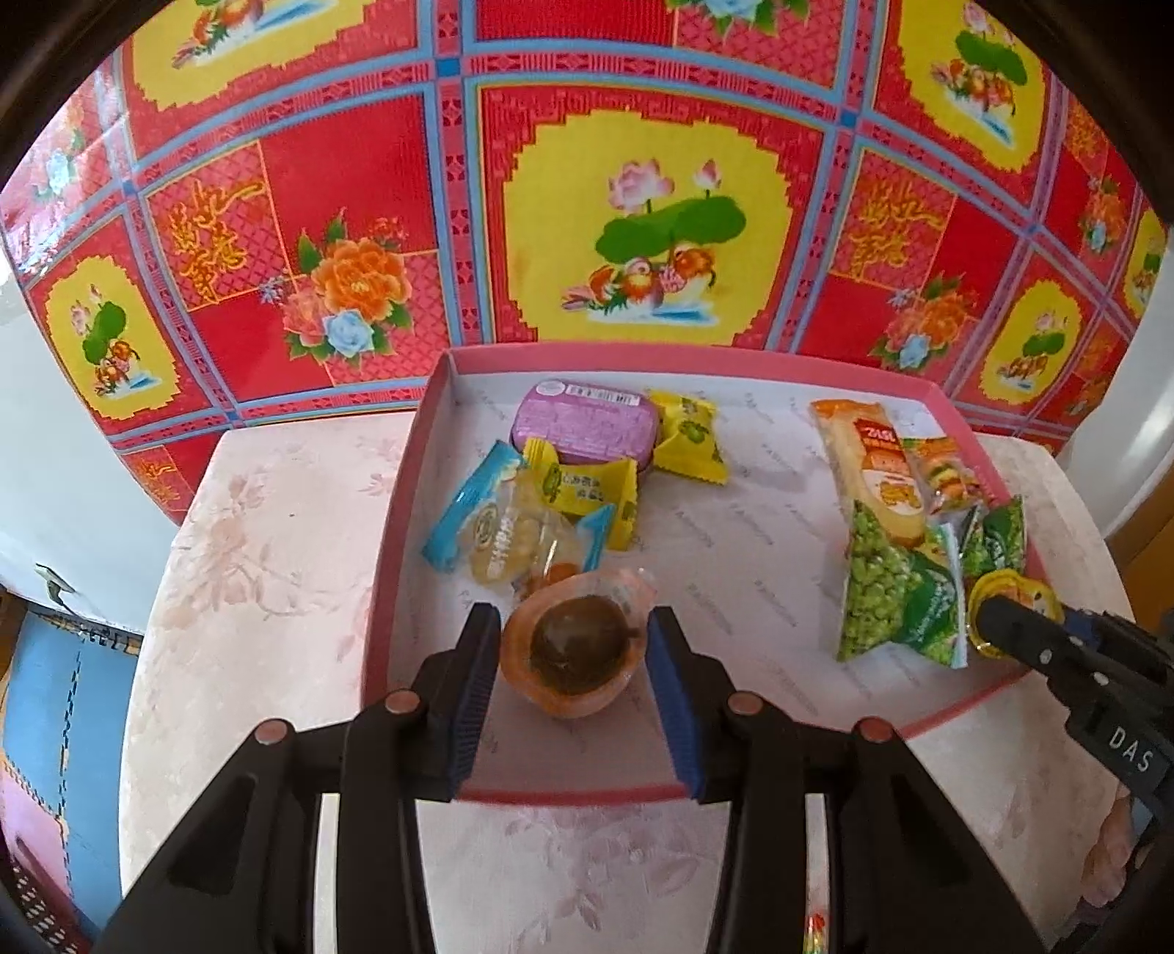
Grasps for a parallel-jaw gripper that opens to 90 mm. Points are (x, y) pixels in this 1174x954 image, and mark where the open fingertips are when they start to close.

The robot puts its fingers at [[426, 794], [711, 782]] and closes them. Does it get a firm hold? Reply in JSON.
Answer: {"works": true}

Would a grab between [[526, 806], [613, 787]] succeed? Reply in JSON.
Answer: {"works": false, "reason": "too_narrow"}

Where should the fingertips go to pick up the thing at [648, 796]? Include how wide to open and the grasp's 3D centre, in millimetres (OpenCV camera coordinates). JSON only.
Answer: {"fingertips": [[569, 757], [571, 838]], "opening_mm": 25, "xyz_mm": [0, 83, 106]}

